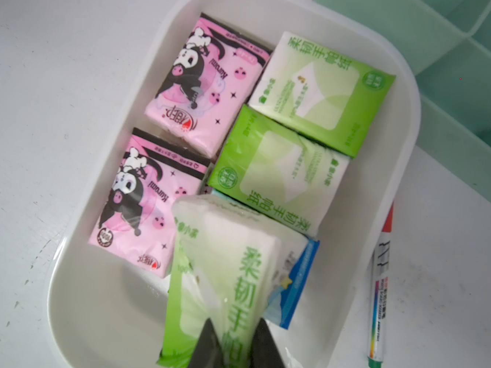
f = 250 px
Q1. Say whether the arm needs to shift left or right to align with the blue pack at pixel (296, 276).
[A] left
[B] right
A1. B

Q2. What is the forward (approach-axis) distance from the jaw tips to the blue pack at pixel (296, 276)?
[A] 3.1 in
[B] 1.9 in
A2. B

